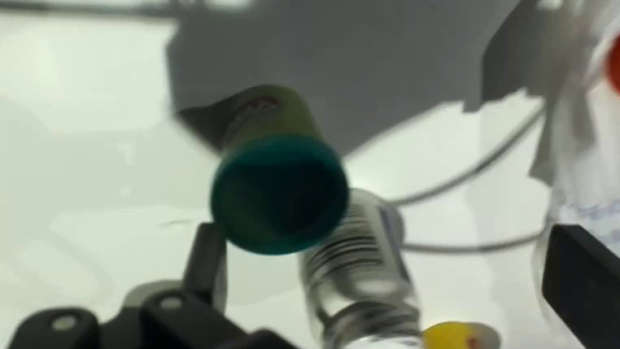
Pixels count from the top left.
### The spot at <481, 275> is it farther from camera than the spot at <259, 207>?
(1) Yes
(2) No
1

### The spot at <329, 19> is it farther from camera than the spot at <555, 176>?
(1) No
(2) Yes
1

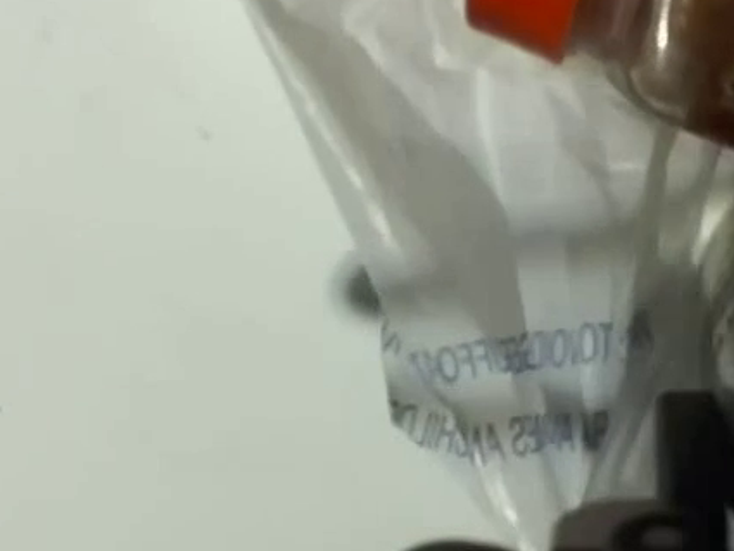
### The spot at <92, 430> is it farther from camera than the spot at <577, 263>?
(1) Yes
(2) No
1

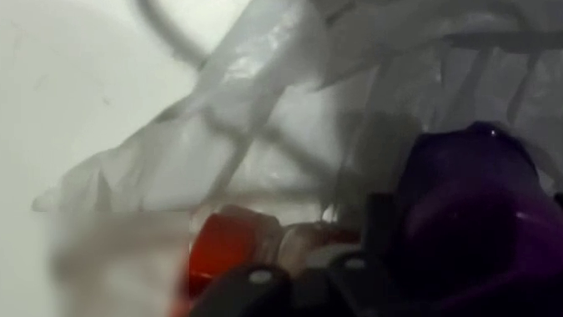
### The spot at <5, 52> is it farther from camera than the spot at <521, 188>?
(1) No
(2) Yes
2

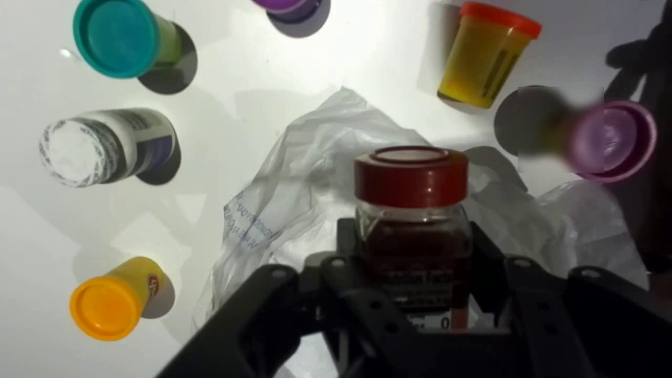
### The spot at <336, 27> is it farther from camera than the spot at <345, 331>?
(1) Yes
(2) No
1

